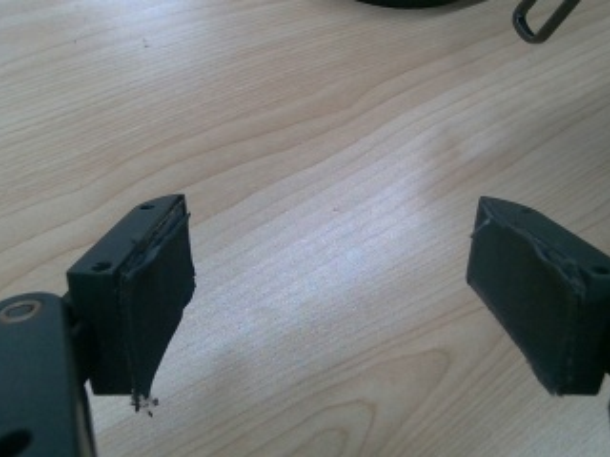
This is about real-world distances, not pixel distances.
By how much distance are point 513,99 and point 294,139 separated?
0.13 meters

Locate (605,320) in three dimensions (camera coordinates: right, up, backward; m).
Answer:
(0.054, -0.017, -0.074)

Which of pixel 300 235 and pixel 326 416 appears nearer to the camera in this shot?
pixel 326 416

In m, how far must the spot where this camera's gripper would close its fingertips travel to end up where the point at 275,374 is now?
0.07

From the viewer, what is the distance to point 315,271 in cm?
17.1

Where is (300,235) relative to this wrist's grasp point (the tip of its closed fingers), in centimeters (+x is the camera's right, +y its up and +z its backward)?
(-0.7, -0.7, -7.0)

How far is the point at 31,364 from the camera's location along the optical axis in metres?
0.06

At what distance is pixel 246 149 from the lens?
19.5 centimetres

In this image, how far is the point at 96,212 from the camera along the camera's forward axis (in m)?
0.17

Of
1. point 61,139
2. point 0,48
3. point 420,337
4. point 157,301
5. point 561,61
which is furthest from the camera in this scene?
point 561,61

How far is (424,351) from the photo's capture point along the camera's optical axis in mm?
160

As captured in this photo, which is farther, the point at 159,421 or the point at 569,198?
the point at 569,198

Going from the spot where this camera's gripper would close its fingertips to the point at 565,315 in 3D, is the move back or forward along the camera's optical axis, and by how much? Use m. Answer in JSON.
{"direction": "back", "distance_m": 0.031}

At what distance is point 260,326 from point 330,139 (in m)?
0.10

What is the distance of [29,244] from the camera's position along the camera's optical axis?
6.45 inches

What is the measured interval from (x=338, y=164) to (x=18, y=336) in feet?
0.50

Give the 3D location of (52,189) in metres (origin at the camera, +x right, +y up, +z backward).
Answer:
(-0.108, 0.017, -0.176)

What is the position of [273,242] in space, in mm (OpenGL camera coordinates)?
(-13, -6, -175)

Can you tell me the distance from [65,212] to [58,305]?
11.8 centimetres

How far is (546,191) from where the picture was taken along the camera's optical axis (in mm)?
202

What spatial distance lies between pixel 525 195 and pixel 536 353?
0.443 ft

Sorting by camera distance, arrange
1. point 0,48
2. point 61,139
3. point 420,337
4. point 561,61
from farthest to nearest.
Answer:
point 561,61
point 0,48
point 61,139
point 420,337

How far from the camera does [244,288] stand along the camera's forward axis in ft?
0.54

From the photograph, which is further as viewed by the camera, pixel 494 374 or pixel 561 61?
pixel 561 61

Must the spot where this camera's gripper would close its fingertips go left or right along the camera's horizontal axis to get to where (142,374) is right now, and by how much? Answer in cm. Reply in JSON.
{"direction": "left", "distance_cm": 3.6}

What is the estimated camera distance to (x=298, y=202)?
7.27 inches

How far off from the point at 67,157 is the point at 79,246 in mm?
46
